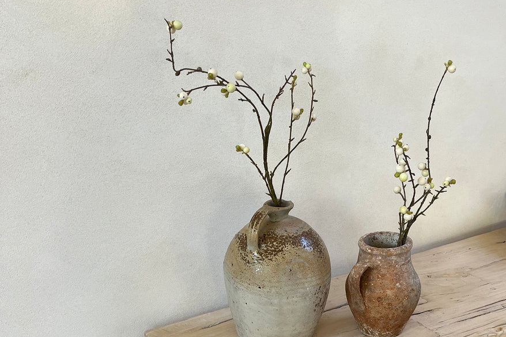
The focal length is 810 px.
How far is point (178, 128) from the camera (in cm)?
183.4
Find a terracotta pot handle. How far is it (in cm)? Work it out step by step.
Position in the image: (357, 286)
Edge pixels: (356, 309), (358, 261)
Size in the image = √((358 − 356)² + (309 − 261)²) = 48 px
Physical size ≈ 11.0 cm
Distance from the camera = focal length × physical size / size in the image = 810 × 11.0 / 48 = 185.6 cm
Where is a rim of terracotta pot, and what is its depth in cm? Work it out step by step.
Position in the image: (382, 247)
Edge pixels: (358, 241), (411, 245)
Size in the image = √((411 − 358)² + (245 − 241)²) = 53 px
Physical size ≈ 12.0 cm
Distance from the camera = focal length × physical size / size in the image = 810 × 12.0 / 53 = 183.4 cm
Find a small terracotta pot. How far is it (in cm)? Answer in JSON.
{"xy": [382, 286], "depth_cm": 181.8}
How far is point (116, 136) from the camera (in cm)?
176.8
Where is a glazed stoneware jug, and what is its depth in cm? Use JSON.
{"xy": [276, 280], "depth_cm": 171.3}
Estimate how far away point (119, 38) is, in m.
1.707
